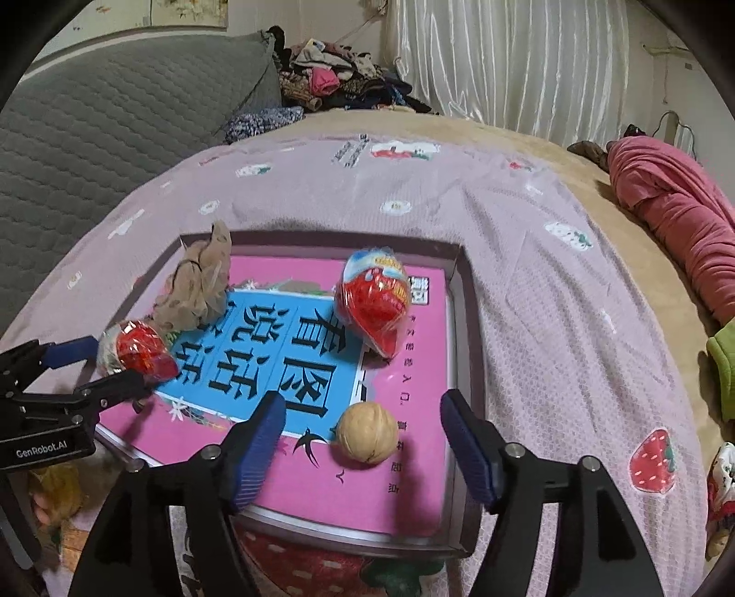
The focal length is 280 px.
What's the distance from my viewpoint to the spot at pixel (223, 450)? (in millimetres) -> 74 millimetres
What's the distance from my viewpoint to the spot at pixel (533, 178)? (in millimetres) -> 433 millimetres
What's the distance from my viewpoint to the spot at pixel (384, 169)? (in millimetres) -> 414 millimetres
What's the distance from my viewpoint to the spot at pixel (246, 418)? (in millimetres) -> 162 millimetres
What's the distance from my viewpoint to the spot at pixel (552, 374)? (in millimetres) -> 173 millimetres
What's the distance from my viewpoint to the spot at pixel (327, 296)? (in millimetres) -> 230 millimetres
